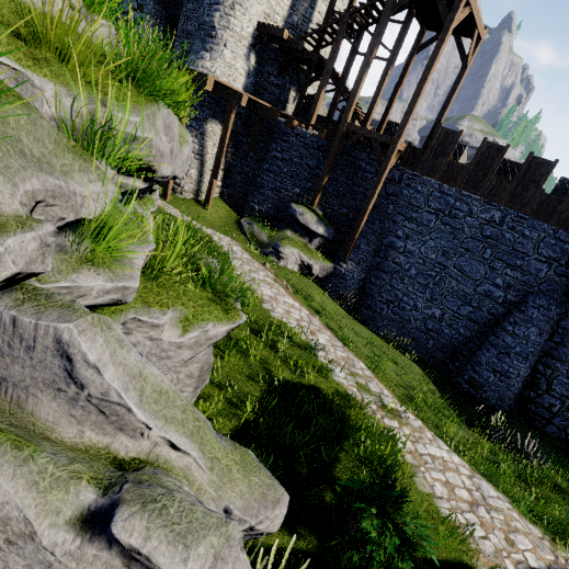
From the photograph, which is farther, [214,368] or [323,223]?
[323,223]

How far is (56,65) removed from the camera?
12.3 ft

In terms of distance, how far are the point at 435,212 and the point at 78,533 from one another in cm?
1752

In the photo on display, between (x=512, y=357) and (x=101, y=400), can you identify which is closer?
(x=101, y=400)

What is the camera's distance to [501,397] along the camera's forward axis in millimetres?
14223

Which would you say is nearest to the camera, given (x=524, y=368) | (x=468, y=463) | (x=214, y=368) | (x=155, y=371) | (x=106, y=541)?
(x=106, y=541)

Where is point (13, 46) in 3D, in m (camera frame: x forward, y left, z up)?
(3.44, 2.47, 2.16)

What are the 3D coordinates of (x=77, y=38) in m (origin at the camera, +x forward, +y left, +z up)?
(4.35, 2.39, 2.83)

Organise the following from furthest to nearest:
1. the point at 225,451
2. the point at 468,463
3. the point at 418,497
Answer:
the point at 468,463 → the point at 418,497 → the point at 225,451

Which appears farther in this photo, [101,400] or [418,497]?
[418,497]

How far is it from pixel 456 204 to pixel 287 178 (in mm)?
8793

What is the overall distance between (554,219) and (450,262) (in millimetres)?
4173

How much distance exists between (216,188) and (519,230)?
620 inches

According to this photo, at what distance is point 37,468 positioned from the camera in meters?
2.04

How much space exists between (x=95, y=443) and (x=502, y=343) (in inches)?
631

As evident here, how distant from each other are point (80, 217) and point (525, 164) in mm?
16768

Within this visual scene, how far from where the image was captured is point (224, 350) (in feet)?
25.8

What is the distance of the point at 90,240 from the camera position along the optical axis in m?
3.18

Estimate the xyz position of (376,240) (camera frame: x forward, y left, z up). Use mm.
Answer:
(18230, -4792, 2209)

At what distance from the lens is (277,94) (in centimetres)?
2279

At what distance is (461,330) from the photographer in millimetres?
16328

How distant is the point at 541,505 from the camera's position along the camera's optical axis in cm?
680

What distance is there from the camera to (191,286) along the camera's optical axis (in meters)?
4.89
